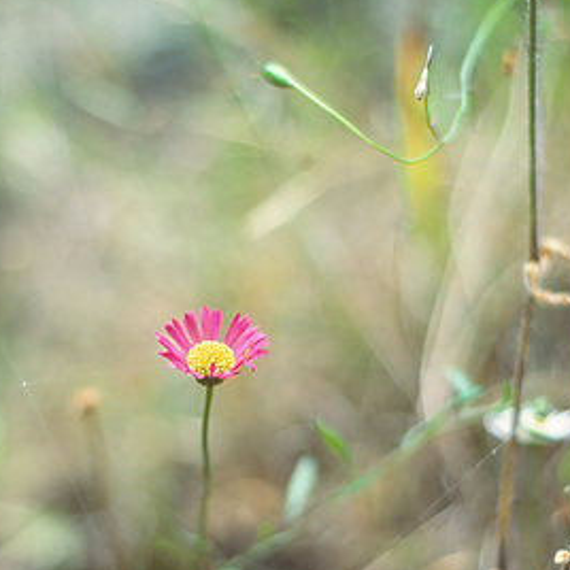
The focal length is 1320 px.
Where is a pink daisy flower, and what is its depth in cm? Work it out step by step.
Pixel: (209, 347)
Edge pixels: (158, 343), (264, 347)
Span in pixels = sqrt((264 - 158)^2 + (347 - 343)^2) = 106 px
Real span ≈ 1.8 cm
Depth = focal length * real span / span in pixels = 1320 * 1.8 / 106 = 22.4 cm
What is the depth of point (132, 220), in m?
0.37
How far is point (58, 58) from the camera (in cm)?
40.2
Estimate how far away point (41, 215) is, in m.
0.39
